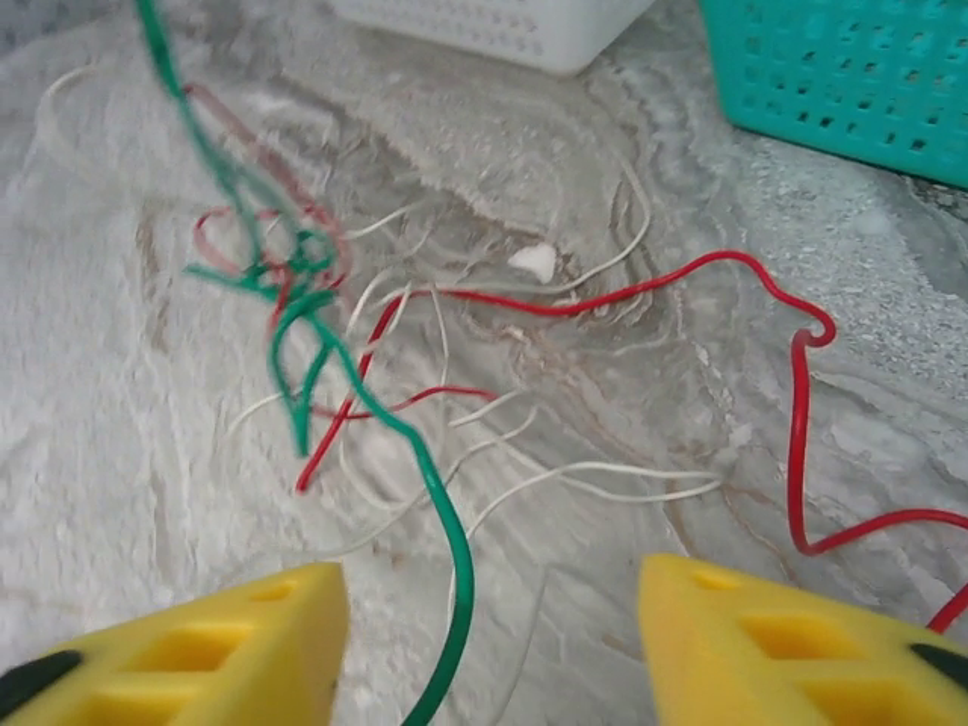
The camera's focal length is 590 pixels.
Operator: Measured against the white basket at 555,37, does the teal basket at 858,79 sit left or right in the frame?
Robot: right
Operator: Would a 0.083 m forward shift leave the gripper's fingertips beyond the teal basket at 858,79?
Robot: no
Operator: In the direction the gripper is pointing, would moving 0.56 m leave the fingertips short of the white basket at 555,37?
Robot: no
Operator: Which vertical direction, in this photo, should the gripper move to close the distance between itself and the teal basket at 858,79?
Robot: up
